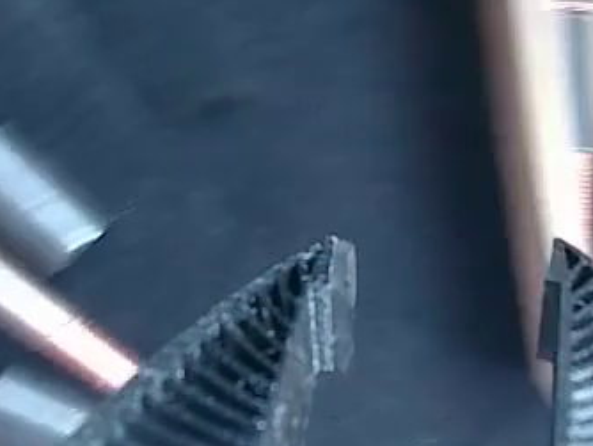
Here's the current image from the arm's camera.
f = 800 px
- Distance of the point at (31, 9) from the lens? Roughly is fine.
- approximately 8 in
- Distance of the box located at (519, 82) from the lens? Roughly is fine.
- approximately 7 in
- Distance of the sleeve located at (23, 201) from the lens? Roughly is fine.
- approximately 8 in
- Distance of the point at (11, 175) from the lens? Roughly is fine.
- approximately 8 in
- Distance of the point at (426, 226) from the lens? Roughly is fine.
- approximately 9 in
